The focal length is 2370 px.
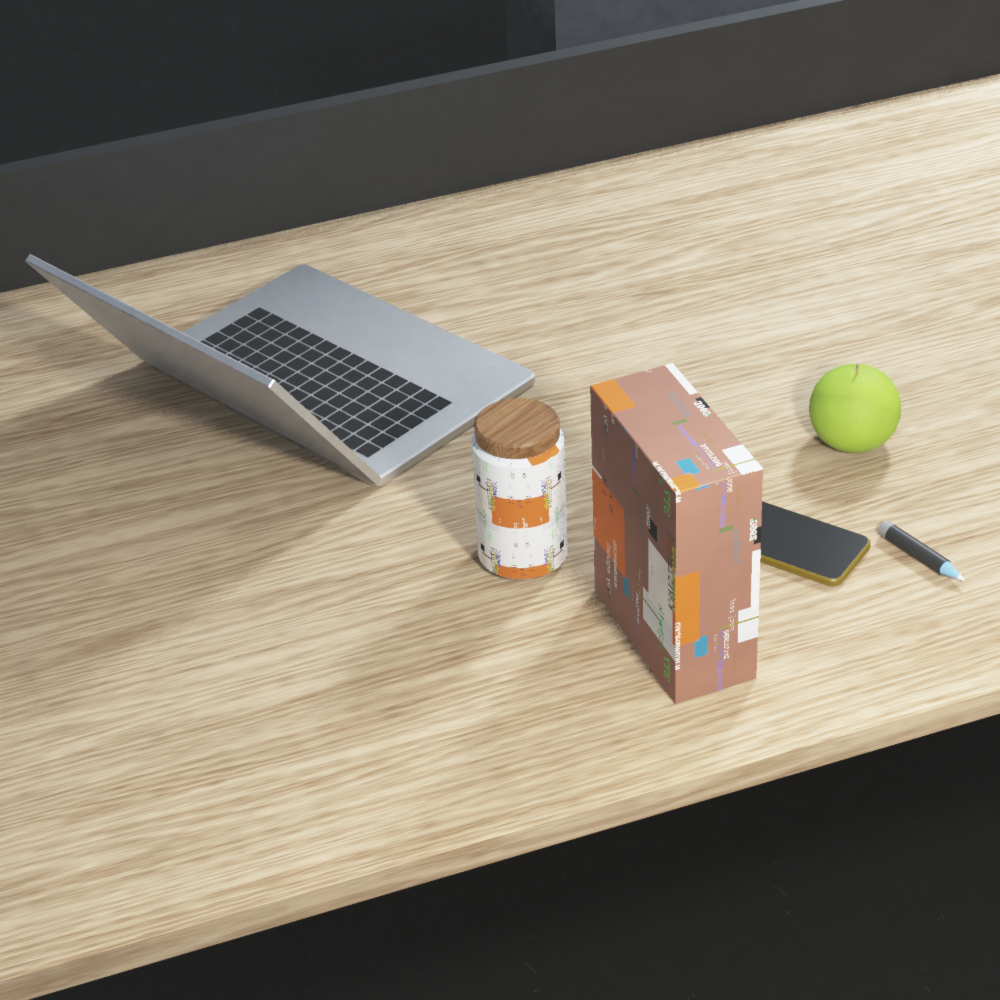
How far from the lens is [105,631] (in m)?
1.990

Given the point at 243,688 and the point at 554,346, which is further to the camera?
the point at 554,346

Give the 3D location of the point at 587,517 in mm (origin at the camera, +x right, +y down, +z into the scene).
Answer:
(77, 15, 2086)

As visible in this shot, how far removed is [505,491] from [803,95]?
875 mm

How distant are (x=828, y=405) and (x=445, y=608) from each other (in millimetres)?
397

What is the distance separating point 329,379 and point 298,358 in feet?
0.163

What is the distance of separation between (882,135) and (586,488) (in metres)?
0.716

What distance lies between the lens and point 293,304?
2363 millimetres

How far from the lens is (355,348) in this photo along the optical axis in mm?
2295

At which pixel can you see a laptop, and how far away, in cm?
(325, 362), 227.6 cm

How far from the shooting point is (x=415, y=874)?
69.88 inches

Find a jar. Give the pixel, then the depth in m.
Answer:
(519,488), 1.954 m

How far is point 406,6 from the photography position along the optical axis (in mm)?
4329

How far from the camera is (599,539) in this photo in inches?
77.03

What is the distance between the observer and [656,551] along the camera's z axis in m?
1.834

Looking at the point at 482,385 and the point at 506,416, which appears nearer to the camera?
the point at 506,416

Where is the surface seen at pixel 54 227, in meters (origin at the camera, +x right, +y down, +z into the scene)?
(-0.453, -0.277, 2.406)

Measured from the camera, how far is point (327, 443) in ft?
6.781
